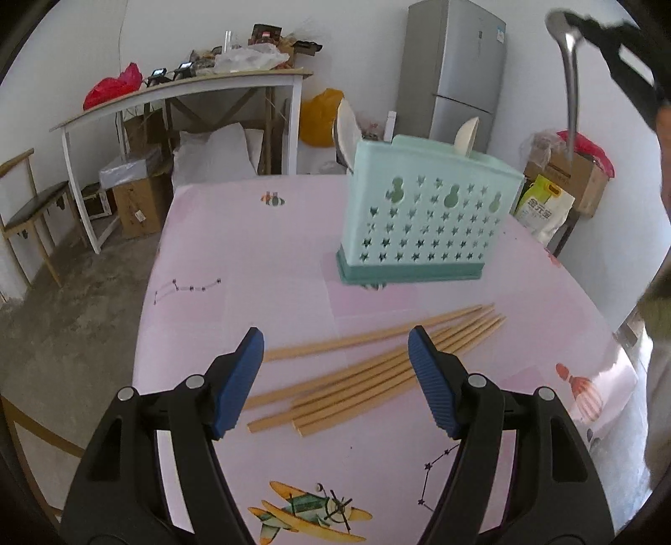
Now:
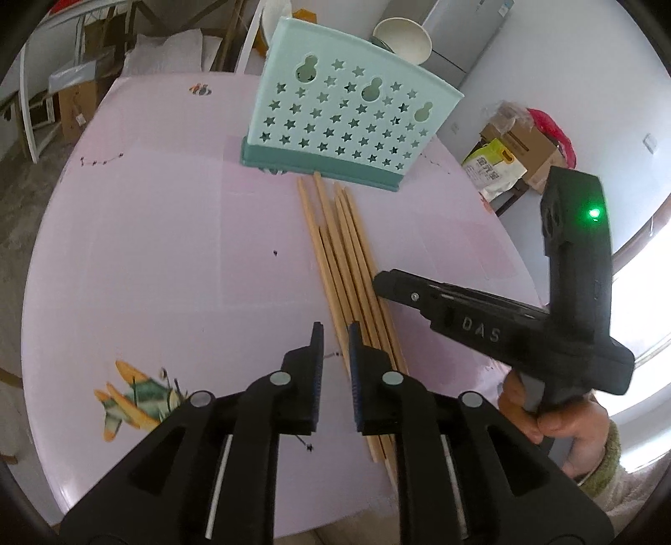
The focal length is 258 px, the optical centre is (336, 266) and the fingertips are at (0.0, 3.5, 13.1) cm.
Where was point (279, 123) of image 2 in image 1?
[375, 243]
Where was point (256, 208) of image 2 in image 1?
[372, 328]
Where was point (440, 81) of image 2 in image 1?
[504, 171]
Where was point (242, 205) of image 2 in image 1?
[360, 327]
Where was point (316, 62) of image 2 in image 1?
[402, 182]
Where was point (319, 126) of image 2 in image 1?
[411, 239]
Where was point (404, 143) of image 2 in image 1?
[482, 235]
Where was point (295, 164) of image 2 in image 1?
[393, 276]
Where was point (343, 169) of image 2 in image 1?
[435, 272]
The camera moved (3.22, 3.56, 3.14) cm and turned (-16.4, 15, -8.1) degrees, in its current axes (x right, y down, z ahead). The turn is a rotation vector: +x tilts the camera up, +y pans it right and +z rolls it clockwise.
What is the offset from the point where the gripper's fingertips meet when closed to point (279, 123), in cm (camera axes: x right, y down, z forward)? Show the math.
Match in image 1: (375, 243)
Lens distortion: too large to triangulate
Estimated depth: about 19.2 cm
Right of the camera: about -4.9 cm
Down from the camera: about -12.3 cm
From the fingertips = (right, down, depth) - fingertips = (-4.9, -12.3, 19.2) - (0.0, 3.5, 13.1) = (-4.9, -15.8, 6.1) cm
Between the fingers? no
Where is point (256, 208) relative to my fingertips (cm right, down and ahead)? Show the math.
Match in image 1: (372, 328)
Lens distortion: too large to triangulate
Estimated depth: about 19.5 cm
Right of the camera: about -6.4 cm
Down from the camera: about -4.7 cm
From the fingertips = (right, down, depth) - fingertips = (-6.4, -4.7, 19.5) - (0.0, 3.5, 13.1) = (-6.4, -8.2, 6.4) cm
Between the fingers? no
